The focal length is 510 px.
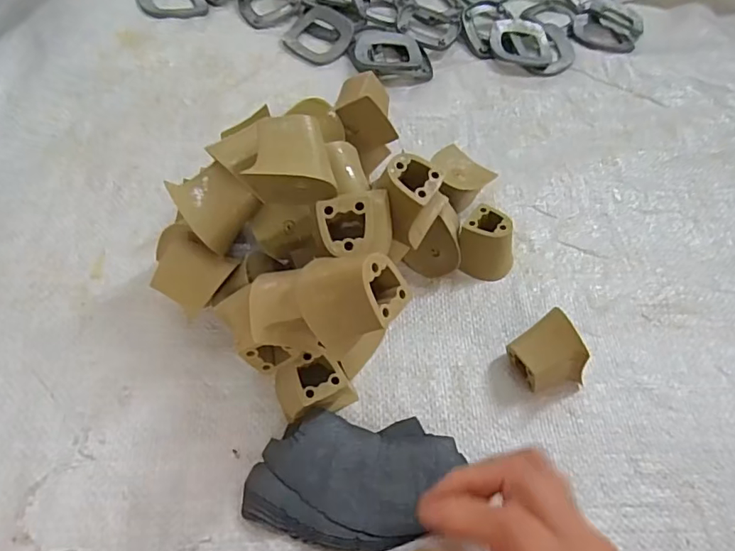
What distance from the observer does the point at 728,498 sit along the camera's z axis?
0.30m

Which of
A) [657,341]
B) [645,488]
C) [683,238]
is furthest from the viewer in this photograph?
[683,238]

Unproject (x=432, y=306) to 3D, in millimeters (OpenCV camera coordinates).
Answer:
(45, 21, 358)

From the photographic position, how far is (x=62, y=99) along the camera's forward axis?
426 millimetres

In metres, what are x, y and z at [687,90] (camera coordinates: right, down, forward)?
(0.304, -0.176, 0.489)

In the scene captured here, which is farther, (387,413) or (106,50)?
(106,50)

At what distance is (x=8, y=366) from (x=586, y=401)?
361 mm

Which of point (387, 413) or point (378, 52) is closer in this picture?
point (387, 413)

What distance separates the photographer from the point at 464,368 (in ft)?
1.10

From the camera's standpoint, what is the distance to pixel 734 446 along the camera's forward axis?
31.9 cm

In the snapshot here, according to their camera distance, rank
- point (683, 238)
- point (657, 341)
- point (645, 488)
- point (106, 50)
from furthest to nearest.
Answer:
point (106, 50)
point (683, 238)
point (657, 341)
point (645, 488)

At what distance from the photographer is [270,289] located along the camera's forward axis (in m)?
0.26

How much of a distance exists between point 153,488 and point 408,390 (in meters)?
0.16

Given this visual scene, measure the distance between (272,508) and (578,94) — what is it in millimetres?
443

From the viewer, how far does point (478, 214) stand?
36.2cm

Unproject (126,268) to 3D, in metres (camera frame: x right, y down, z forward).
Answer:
(-0.165, -0.005, 0.353)

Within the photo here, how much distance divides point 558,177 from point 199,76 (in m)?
0.33

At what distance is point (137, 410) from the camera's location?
0.30 metres

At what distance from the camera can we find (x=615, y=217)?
16.23 inches

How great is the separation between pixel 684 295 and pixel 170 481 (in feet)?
1.19

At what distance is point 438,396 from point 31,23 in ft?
1.51

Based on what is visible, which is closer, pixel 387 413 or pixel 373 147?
pixel 387 413

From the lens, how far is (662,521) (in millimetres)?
295
